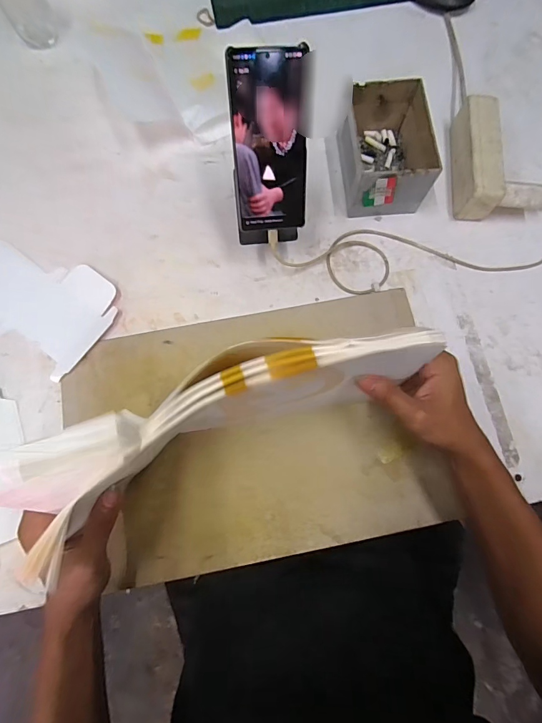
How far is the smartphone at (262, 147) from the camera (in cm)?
39.2
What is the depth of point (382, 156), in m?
0.465
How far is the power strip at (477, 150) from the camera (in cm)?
51.6
